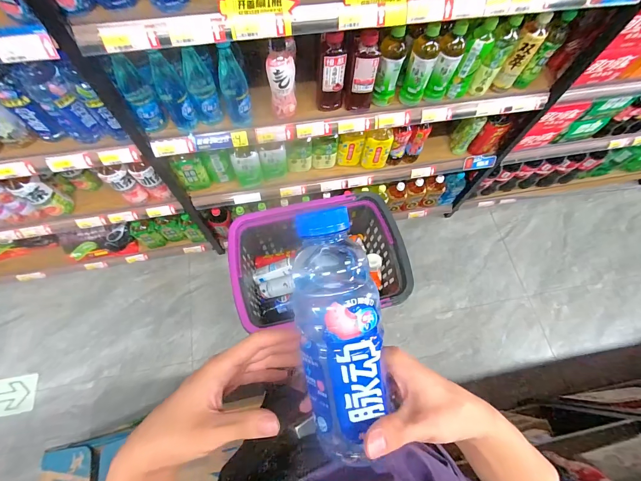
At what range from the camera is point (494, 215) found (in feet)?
5.656

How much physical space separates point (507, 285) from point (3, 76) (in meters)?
1.982

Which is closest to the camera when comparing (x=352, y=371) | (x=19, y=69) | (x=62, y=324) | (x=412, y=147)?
(x=352, y=371)

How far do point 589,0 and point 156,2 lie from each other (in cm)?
88.6

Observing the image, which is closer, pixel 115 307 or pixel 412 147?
pixel 412 147

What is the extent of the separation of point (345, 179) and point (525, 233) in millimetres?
1196

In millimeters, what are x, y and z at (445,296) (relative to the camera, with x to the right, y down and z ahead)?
(609, 271, 1522)

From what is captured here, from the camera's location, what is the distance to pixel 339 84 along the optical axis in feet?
2.630

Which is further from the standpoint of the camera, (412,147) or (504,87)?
(412,147)

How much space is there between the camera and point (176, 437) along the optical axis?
0.253 m

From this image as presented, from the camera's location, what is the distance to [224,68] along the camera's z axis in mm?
703

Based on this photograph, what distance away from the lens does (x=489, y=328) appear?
1.502 metres

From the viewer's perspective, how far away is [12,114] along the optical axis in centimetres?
71.8

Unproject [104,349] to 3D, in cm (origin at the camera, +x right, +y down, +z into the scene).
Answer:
(-97.7, 49.6, 141.8)

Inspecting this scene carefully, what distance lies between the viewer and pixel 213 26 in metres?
0.579

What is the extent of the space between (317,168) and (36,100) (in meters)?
0.772

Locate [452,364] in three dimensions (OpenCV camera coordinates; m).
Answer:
(0.620, 0.583, 1.469)

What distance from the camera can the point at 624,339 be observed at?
60.85 inches

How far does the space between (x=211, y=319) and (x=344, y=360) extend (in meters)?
1.400

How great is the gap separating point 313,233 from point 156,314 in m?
1.471

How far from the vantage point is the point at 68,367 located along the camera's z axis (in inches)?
53.90

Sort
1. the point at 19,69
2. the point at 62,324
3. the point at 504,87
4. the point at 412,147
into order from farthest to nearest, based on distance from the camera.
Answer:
the point at 62,324, the point at 412,147, the point at 504,87, the point at 19,69
